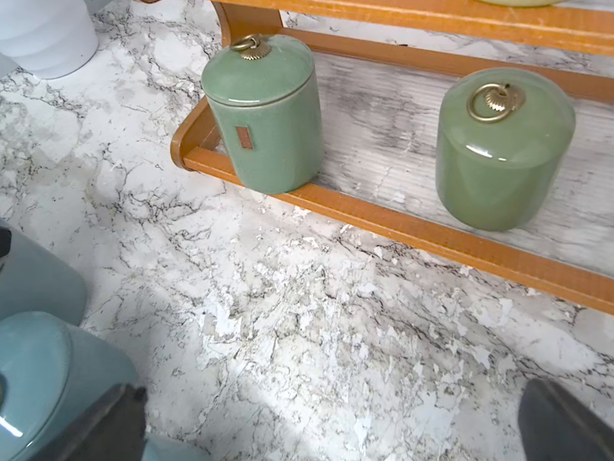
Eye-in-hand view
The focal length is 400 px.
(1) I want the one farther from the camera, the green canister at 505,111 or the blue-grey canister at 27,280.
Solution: blue-grey canister
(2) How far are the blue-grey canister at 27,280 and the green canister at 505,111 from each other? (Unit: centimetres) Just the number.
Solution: 31.2
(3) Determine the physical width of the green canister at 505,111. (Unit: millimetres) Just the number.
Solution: 69
